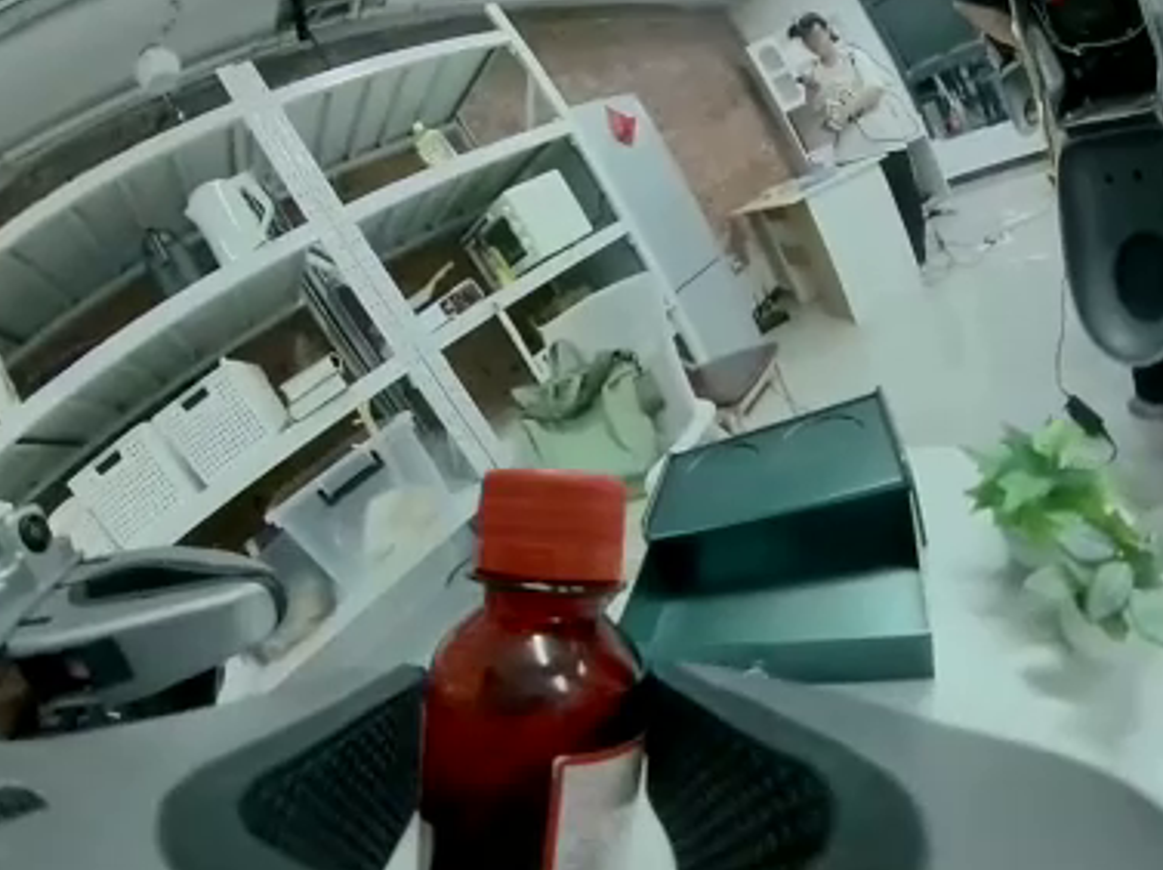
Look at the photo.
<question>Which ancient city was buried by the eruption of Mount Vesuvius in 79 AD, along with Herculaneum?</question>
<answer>Pompeii</answer>
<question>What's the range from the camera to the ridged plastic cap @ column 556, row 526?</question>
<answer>approx. 3.8 inches</answer>
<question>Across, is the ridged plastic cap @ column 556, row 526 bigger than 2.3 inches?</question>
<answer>no</answer>
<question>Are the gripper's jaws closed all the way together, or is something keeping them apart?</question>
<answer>Partly open, around a bottle</answer>
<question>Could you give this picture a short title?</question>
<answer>Red-Capped Bottle in a Robot's Grip</answer>
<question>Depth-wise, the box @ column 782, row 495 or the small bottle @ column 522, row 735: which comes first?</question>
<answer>the small bottle</answer>
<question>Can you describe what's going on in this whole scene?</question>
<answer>A gripper holds a dark reddish bottle with a red cap in front of a white table with an open green box and a leafy plant. Behind it, white shelves hold a kettle, baskets and other items, next to a tall pale cabinet or fridge. A person is near a desk in the far background, and the view is tilted.</answer>
